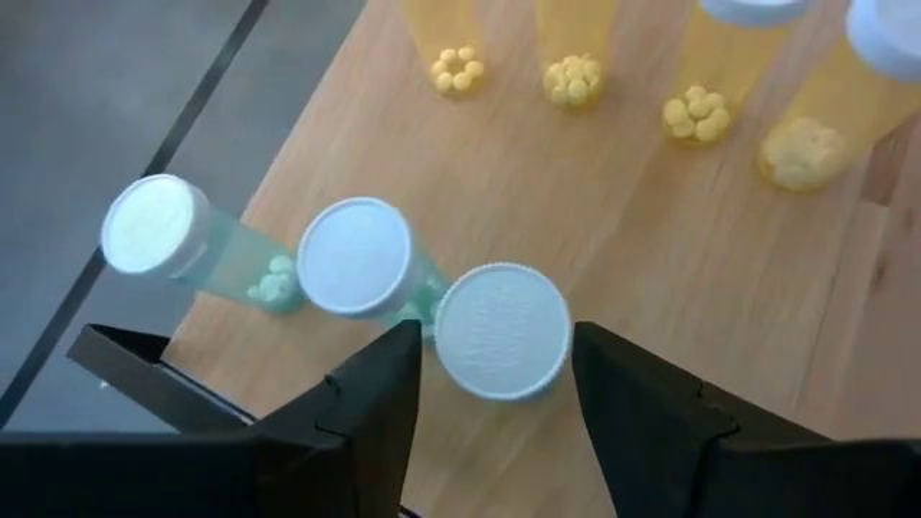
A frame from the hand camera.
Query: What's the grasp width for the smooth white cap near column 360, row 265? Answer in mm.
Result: Approximately 26 millimetres
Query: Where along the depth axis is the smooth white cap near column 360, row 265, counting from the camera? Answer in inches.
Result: Approximately 3.8 inches
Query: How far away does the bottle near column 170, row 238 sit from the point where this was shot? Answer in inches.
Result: Approximately 4.3 inches
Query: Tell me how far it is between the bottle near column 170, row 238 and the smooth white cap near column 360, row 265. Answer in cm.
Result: Approximately 5.1 centimetres
